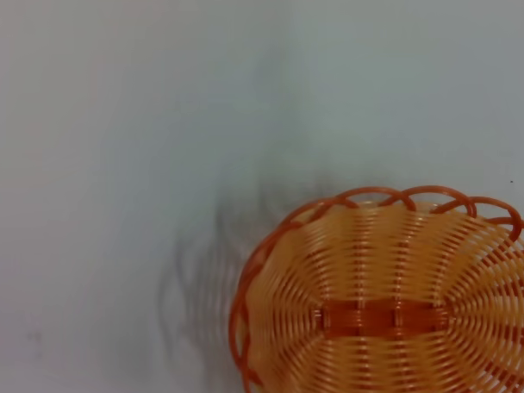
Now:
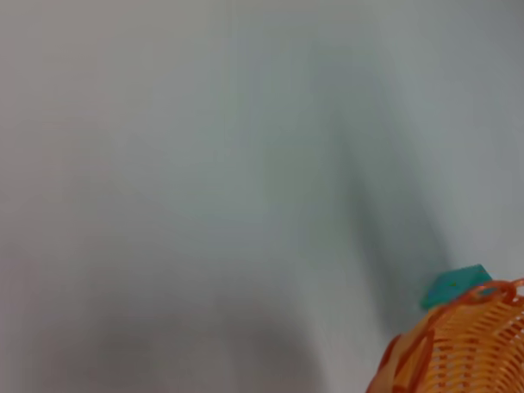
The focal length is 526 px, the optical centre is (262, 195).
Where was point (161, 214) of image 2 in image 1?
[433, 83]
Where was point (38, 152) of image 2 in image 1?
[319, 0]
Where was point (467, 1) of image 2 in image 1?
out of view
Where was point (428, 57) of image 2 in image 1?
out of view
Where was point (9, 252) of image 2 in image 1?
[286, 100]
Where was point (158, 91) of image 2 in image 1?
out of view
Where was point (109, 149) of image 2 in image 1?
[387, 4]
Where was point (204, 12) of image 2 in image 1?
out of view
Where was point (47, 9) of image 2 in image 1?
out of view
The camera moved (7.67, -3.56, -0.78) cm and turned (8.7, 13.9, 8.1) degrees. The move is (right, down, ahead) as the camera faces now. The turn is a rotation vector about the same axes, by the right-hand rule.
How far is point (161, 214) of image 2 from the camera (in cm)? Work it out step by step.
Match in image 1: (433, 83)
Lens distortion: small
Corrected for the turn = (433, 83) rotated by (-8.7, -13.9, -8.1) degrees = (287, 155)
Parallax in x = 287 − 161 = 126 px
Pixels from centre = 287 − 262 = 25 px
Depth = (focal length × move right − pixels from centre × move ahead) / parallax = (526 × 7.67 − 25 × (-0.78)) / 126 = (4034.42 − (-19.5)) / 126 = 4053.92 / 126 = 32.2 cm
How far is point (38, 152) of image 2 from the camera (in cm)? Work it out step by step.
Match in image 1: (319, 0)
Lens distortion: small
Corrected for the turn = (319, 0) rotated by (-8.7, -13.9, -8.1) degrees = (170, 89)
Parallax in x = 170 − 38 = 132 px
Pixels from centre = 170 − 262 = -92 px
Depth = (focal length × move right − pixels from centre × move ahead) / parallax = (526 × 7.67 − (-92) × (-0.78)) / 132 = (4034.42 − 71.76) / 132 = 3962.66 / 132 = 30.0 cm
